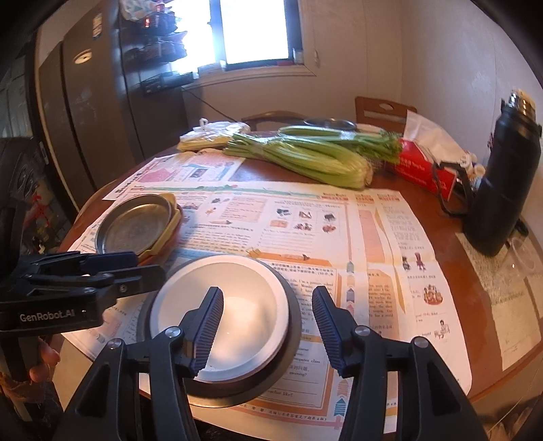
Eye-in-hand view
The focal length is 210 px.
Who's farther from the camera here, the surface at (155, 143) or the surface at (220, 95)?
The surface at (220, 95)
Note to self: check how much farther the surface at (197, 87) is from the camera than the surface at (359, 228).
82.4 cm
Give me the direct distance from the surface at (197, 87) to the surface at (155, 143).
54.8 cm
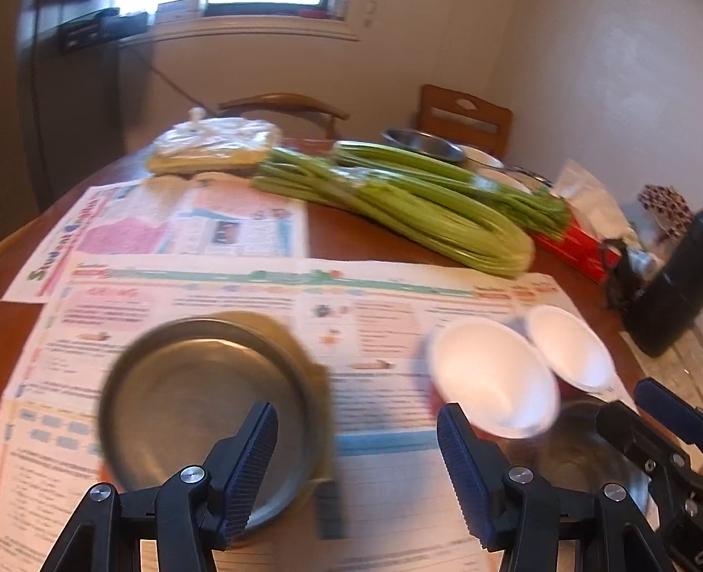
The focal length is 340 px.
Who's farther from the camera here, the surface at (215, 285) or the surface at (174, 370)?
The surface at (215, 285)
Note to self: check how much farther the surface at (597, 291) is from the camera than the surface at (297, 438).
26.9 cm
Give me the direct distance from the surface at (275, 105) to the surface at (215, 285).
106.7 cm
